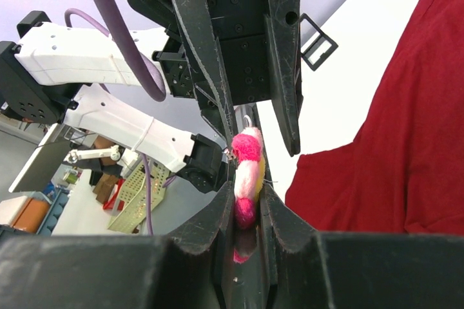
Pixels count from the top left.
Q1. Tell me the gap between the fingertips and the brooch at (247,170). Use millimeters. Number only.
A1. 32

